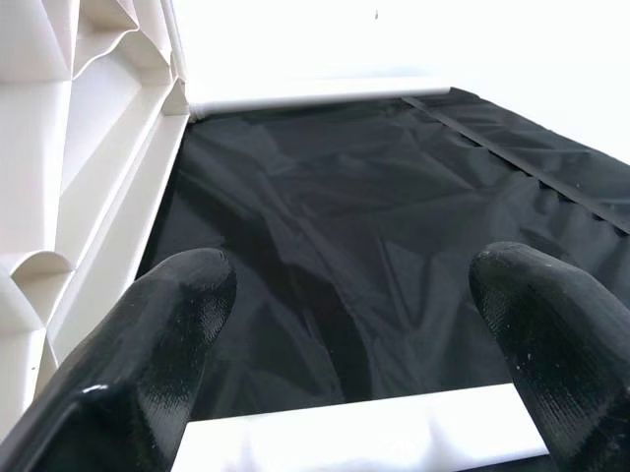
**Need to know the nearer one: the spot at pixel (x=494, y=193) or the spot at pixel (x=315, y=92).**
the spot at pixel (x=494, y=193)

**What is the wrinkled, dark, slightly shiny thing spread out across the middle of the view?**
It is a black sheet of thin, flexible material.

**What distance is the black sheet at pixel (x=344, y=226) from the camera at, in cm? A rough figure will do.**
35 centimeters

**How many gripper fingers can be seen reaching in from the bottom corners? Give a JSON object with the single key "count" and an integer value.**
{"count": 2}

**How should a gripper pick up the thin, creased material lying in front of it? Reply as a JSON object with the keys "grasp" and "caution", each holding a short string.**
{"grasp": "pinch a fold or a free edge between the fingertips", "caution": "lift slowly so that it does not snag or tear"}

